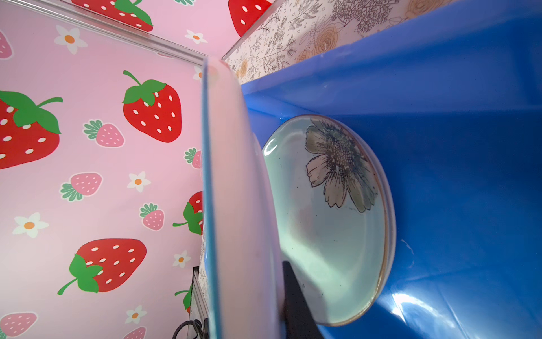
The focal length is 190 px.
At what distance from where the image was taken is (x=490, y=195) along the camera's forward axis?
0.372ft

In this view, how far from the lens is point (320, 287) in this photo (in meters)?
0.183

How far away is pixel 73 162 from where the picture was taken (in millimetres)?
532

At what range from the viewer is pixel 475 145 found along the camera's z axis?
4.72 inches

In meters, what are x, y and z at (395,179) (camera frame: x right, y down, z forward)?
(0.106, 0.011, 0.157)

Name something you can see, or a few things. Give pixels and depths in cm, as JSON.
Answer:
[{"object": "mint-green flower plate", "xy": [328, 220], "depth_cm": 18.8}]

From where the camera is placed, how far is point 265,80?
164 mm

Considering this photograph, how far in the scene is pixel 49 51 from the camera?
48.7cm

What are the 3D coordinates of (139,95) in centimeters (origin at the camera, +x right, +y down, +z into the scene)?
(-40.3, -20.4, 59.5)

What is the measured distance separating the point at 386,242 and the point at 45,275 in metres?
0.836

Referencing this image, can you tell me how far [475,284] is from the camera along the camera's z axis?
116 millimetres

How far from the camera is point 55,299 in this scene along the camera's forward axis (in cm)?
54.2

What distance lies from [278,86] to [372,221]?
121 millimetres

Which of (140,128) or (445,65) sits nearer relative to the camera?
(445,65)

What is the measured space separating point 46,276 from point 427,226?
2.835 feet

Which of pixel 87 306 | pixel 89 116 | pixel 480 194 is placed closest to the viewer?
pixel 480 194

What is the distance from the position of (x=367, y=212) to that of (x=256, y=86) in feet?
0.459

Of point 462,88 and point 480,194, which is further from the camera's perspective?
point 480,194
